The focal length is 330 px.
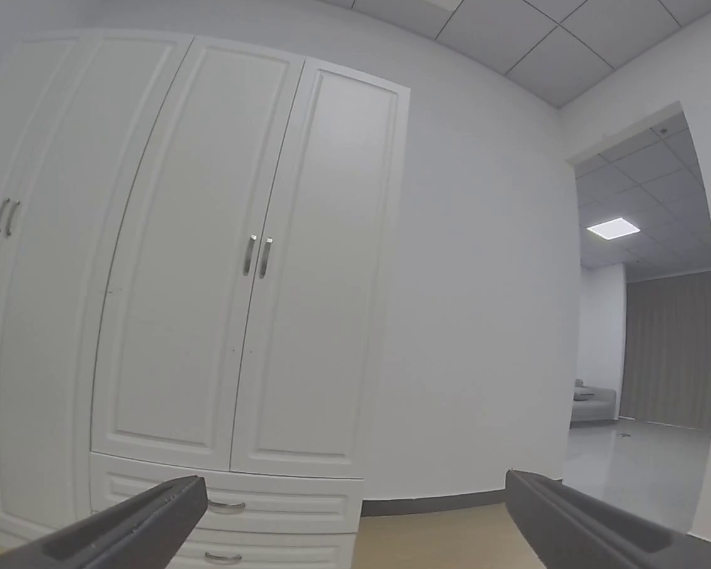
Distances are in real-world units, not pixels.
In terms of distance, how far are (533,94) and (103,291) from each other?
3017 millimetres

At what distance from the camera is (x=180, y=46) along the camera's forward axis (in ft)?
2.941

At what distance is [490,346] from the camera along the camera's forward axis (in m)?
1.750

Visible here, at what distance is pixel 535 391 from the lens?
182.1 centimetres

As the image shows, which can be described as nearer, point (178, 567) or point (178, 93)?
point (178, 567)

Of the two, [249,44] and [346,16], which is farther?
[346,16]

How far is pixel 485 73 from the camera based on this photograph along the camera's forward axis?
6.896ft

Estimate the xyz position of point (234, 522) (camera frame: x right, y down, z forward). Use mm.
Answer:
(-344, 663, 741)

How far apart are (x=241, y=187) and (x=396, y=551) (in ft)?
4.895

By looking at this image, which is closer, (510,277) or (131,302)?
(131,302)

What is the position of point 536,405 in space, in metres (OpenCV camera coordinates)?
(1.147, 0.741, 1.809)

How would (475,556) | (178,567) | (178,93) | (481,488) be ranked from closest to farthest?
(178,567) < (178,93) < (475,556) < (481,488)

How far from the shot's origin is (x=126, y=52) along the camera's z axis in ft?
2.750

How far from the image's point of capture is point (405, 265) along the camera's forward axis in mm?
1650

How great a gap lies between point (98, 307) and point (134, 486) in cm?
50.2

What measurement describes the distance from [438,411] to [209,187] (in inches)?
57.52

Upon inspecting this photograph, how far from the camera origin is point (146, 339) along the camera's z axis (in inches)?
30.02

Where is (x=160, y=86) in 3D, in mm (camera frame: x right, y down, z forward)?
(-610, -643, 862)

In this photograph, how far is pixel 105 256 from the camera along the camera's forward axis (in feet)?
2.480

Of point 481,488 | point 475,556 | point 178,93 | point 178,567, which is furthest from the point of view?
point 481,488

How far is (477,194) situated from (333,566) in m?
1.941

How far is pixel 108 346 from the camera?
0.726 m

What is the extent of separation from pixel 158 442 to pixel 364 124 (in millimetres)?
1148
